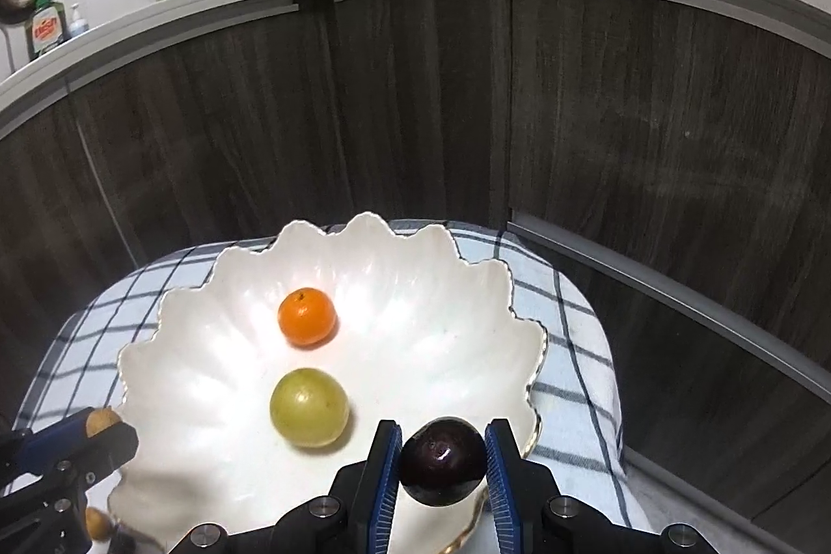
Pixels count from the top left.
How wide is the dark plum near [445, 457] where the fingers would close on it? Measure in inches.

My estimate is 1.0 inches.

Give the depth of the green fruit relative to the camera. Measure in inches.

It's about 8.4 inches away.

Compute the depth of the dark plum near [445, 457] in camera coordinates. Measure in inches.

About 4.1 inches from the camera.

